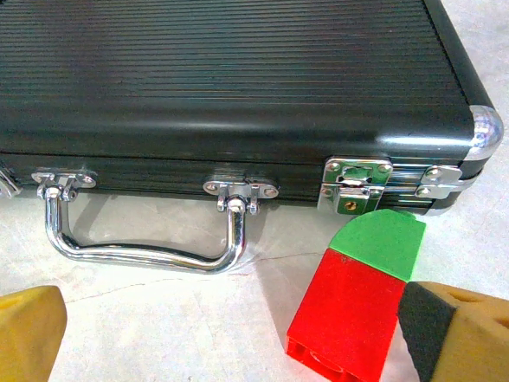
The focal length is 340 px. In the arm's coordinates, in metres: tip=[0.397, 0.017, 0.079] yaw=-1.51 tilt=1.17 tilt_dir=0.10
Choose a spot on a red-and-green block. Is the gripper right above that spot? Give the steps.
Red-and-green block: at (357, 304)
Going straight down, the gripper lands at: (246, 359)
Error right in the image: about 0.043 m
Error up in the image: about 0.009 m
Image right, in the arm's axes = (cos(yaw), sin(yaw)) = (cos(-1.51), sin(-1.51)) = (0.061, -0.998)
Image up, in the arm's axes = (-sin(yaw), cos(yaw)) = (0.998, 0.061)
Move = error right * image right + error up * image up = 0.043 * (0.061, -0.998) + 0.009 * (0.998, 0.061) = (0.012, -0.042) m
Goal = tip + move = (0.397, 0.017) + (0.012, -0.042) = (0.409, -0.025) m
Length of the move = sqrt(0.012^2 + (-0.042)^2) = 0.044 m
Lined up (within 0.02 m)? 0.044 >= 0.02, so no
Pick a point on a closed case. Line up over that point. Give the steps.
Closed case: at (215, 53)
Going straight down, the gripper lands at: (246, 359)
Error right in the image: about -0.007 m
Error up in the image: about 0.124 m
Image right, in the arm's axes = (cos(yaw), sin(yaw)) = (cos(-1.51), sin(-1.51)) = (0.061, -0.998)
Image up, in the arm's axes = (-sin(yaw), cos(yaw)) = (0.998, 0.061)
Move = error right * image right + error up * image up = -0.007 * (0.061, -0.998) + 0.124 * (0.998, 0.061) = (0.123, 0.015) m
Goal = tip + move = (0.397, 0.017) + (0.123, 0.015) = (0.520, 0.032) m
Length of the move = sqrt(0.123^2 + 0.015^2) = 0.124 m
Lined up already (within 0.02 m)? 0.124 >= 0.02, so no
